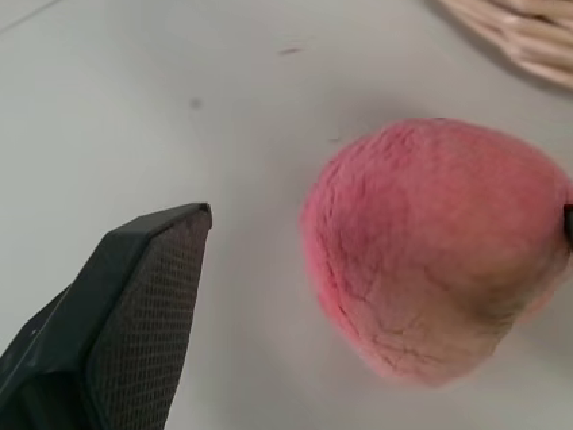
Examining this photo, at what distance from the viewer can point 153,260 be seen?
78 millimetres

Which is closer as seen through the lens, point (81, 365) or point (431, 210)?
point (81, 365)

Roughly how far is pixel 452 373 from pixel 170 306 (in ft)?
0.183

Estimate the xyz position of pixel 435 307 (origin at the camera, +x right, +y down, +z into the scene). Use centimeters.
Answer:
(2.7, 1.7, 9.5)

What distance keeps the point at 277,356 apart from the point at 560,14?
0.112 m

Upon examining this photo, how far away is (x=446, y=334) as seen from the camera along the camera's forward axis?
9.7 cm

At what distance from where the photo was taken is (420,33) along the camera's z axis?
0.178 meters

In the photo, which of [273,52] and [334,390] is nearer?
[334,390]

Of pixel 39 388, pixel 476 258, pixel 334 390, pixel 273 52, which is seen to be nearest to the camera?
pixel 39 388

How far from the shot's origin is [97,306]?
0.068m

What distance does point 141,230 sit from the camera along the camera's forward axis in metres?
0.082

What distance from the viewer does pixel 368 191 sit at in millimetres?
101

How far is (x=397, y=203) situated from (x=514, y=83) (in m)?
0.094

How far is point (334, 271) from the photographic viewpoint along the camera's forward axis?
10.5 centimetres

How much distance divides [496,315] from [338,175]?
0.041 m

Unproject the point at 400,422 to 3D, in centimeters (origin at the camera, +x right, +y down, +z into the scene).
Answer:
(2.7, 4.8, 12.4)

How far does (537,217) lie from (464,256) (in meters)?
0.017

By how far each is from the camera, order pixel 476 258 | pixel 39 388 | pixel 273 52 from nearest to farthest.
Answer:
pixel 39 388 < pixel 476 258 < pixel 273 52

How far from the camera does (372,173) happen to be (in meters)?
0.102

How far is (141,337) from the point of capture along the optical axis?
2.92 inches

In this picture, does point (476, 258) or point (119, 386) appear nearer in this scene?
point (119, 386)

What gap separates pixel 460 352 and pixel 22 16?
223 mm

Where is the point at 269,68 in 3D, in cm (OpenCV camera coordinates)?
(-0.6, -5.1, 18.6)
